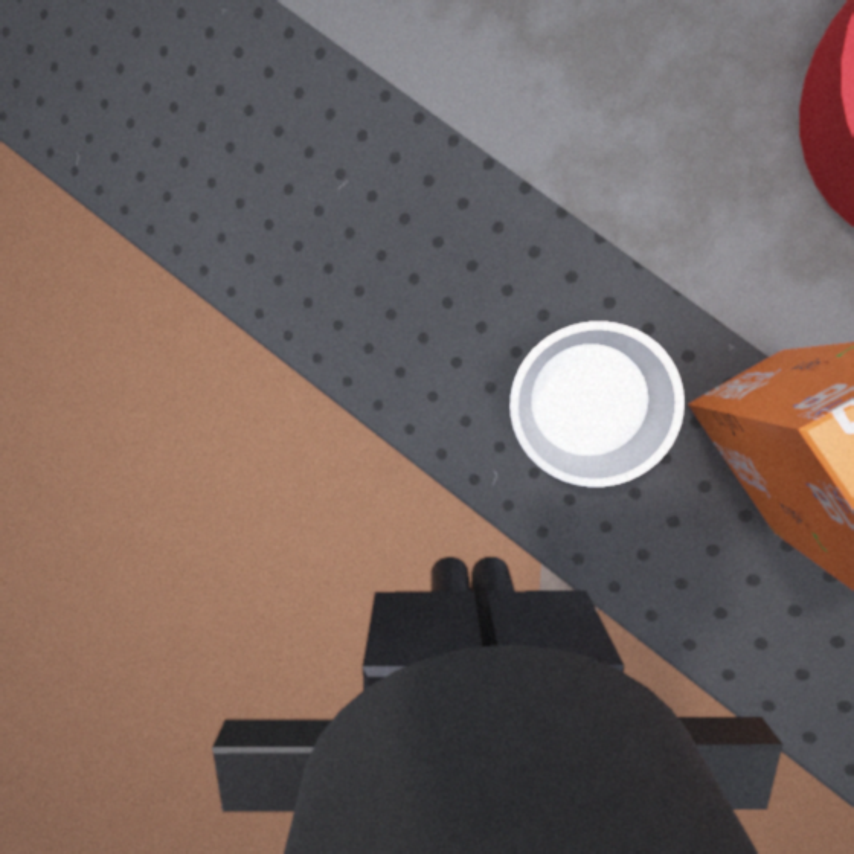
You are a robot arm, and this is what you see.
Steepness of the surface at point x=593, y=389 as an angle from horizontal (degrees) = 0°
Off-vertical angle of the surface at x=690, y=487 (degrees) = 90°
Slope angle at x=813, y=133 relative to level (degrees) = 90°
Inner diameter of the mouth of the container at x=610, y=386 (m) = 0.044 m
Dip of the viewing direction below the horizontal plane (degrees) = 74°
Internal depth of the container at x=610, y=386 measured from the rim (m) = 0.029 m
